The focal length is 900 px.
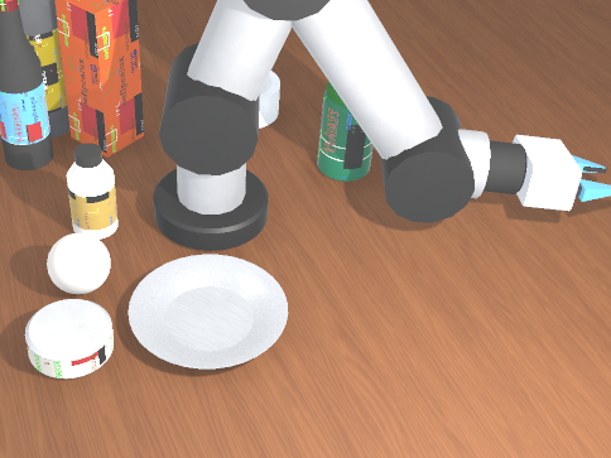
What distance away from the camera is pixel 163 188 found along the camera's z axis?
1.095m

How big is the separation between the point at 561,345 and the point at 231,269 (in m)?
0.381

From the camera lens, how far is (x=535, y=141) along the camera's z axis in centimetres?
109.4

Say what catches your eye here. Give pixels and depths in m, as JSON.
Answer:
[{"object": "can", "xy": [70, 338], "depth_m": 0.906}, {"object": "bottle", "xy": [92, 193], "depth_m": 1.024}, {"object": "box", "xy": [101, 63], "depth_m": 1.100}]

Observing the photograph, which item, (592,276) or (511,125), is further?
(511,125)

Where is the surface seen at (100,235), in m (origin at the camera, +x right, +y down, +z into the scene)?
(-0.241, 0.007, 1.066)

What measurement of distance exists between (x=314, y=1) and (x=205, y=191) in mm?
277

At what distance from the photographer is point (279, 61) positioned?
140.9 centimetres

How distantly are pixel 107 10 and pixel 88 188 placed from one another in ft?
0.716

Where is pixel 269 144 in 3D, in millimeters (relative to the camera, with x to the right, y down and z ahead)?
(-50, -117, 1239)

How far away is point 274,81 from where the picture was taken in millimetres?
1273

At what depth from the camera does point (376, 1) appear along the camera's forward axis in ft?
5.210

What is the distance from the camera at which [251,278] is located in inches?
40.09

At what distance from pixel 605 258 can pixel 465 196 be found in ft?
0.707

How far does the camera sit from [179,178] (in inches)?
41.49

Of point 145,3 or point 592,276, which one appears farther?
point 145,3

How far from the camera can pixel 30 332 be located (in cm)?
90.8

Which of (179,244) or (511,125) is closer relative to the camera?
(179,244)
